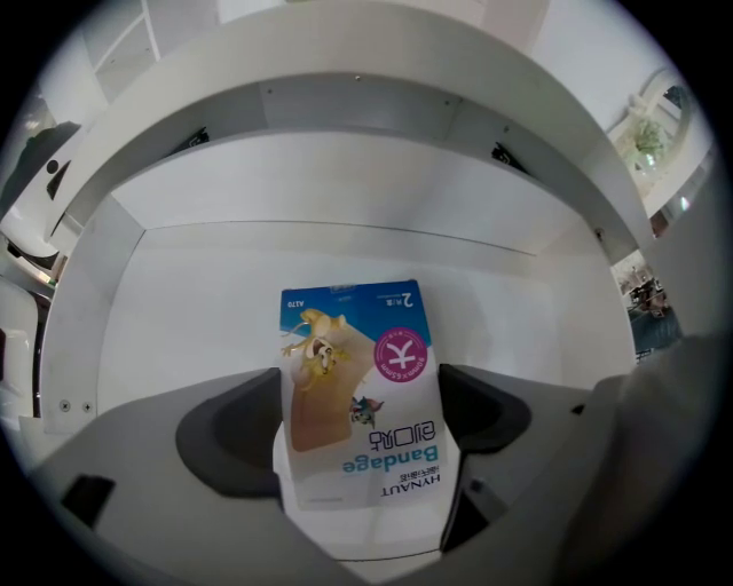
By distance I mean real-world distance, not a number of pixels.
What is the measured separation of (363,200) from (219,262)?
0.132m

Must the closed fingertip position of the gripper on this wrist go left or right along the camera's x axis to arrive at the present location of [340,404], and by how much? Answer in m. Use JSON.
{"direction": "left", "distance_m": 0.021}

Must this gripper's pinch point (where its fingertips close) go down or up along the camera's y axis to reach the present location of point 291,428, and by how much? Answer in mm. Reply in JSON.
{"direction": "down", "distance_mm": 32}

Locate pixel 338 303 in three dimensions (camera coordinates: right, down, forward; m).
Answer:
(-0.016, 0.008, 0.101)

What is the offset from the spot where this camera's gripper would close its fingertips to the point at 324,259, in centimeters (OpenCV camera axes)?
(-3.9, -7.7, 1.9)

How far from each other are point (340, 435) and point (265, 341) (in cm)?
7.2

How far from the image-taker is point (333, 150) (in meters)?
0.089

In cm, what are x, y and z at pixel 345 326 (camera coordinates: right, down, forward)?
(-1.1, 2.1, 9.6)

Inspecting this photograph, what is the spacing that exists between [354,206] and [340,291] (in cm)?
7.2

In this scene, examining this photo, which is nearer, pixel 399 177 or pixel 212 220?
pixel 399 177

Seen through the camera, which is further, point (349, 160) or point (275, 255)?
point (275, 255)

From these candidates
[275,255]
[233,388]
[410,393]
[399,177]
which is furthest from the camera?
[275,255]

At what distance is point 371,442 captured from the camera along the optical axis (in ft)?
0.240

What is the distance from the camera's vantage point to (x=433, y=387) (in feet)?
0.319

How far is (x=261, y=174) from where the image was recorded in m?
0.101

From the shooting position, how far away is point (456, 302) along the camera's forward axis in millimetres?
126

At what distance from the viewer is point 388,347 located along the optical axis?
0.093 meters

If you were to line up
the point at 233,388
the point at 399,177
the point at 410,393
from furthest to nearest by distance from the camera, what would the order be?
1. the point at 399,177
2. the point at 410,393
3. the point at 233,388

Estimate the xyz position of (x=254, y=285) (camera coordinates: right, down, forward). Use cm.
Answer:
(-8.2, -0.3, 11.6)

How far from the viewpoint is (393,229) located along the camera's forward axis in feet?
0.481

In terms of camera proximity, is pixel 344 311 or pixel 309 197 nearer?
pixel 344 311

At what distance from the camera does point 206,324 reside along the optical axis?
10.4 cm

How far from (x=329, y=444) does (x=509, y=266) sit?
212 mm

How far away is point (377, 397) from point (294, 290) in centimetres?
7.9

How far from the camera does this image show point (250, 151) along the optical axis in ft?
0.276

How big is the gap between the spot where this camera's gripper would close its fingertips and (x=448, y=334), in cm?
5.7

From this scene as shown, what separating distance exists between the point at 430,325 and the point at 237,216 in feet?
0.629
